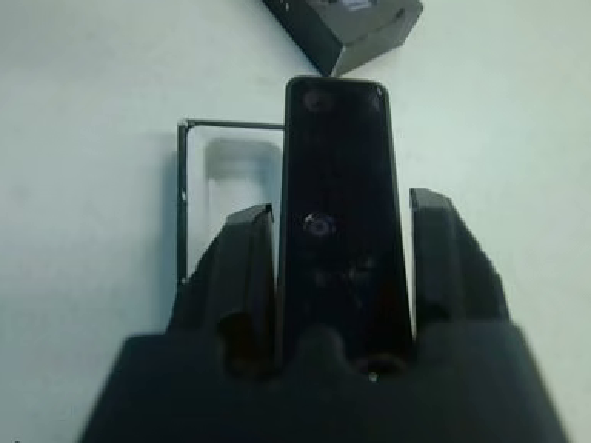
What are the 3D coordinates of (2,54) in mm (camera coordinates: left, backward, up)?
(119, -197, 68)

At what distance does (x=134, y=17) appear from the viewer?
0.703 feet

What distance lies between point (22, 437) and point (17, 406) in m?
0.01

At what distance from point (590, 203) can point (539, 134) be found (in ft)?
0.15

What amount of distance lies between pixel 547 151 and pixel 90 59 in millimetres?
228

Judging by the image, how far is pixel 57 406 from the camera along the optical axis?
161 millimetres

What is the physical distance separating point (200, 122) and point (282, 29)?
80 millimetres

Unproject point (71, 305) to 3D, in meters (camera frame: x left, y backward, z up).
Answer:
(0.080, -0.172, -0.030)

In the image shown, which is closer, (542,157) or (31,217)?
(31,217)

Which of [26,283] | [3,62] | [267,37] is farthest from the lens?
[267,37]

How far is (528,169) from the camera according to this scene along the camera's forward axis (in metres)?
0.23

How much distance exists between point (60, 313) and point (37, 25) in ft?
0.41

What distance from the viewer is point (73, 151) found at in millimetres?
190

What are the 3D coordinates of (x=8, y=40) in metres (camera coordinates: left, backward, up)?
(0.118, -0.199, 0.075)

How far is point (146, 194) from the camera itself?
189 mm

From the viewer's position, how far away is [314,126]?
11.3cm

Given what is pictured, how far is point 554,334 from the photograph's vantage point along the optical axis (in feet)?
0.67

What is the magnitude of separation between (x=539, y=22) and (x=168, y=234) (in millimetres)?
249

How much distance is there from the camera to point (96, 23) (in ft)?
0.69

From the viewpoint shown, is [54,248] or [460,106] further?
[460,106]

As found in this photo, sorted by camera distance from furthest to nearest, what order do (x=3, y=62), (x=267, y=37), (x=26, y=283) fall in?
1. (x=267, y=37)
2. (x=3, y=62)
3. (x=26, y=283)

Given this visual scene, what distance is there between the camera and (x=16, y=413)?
0.521 feet

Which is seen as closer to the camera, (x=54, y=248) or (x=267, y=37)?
(x=54, y=248)
